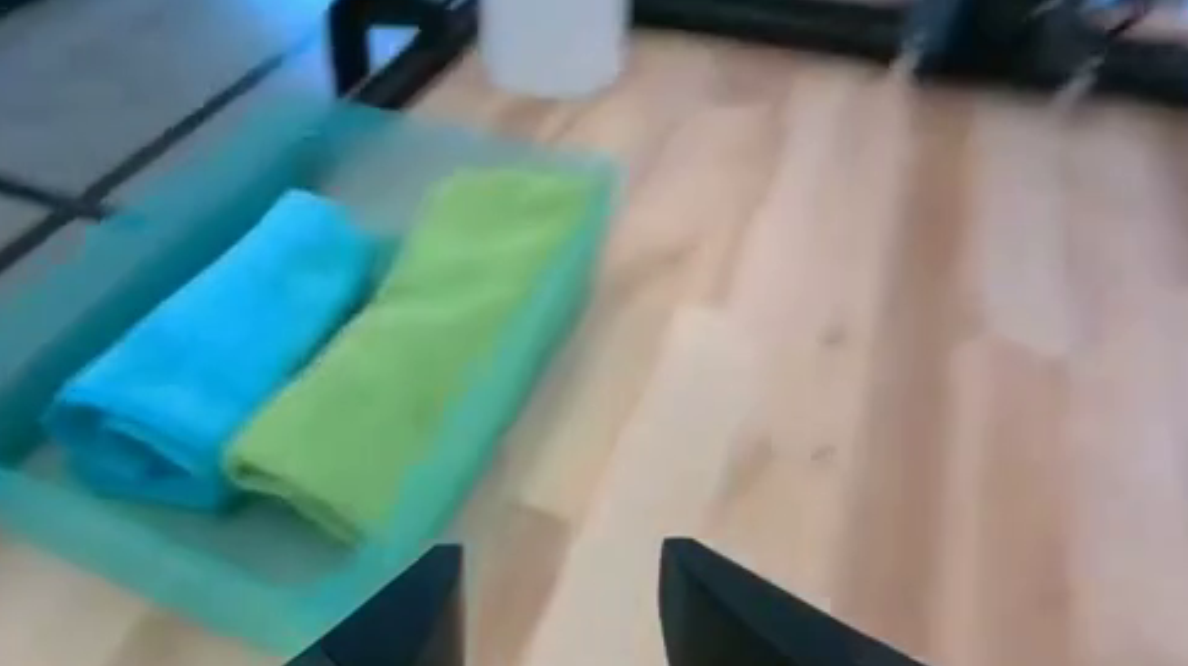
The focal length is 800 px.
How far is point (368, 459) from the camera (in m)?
0.282
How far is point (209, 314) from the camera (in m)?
0.319
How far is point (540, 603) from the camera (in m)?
0.287
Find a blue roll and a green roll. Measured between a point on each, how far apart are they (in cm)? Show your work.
Blue roll: at (224, 353), depth ≈ 31.3 cm
Green roll: at (417, 346), depth ≈ 31.5 cm
Difference in the image plane ≈ 7.6 cm
Depth difference = 31.5 − 31.3 = 0.2 cm
Total distance = √(difference in the image plane² + depth difference²) = √(7.6² + 0.2²) = 7.6 cm
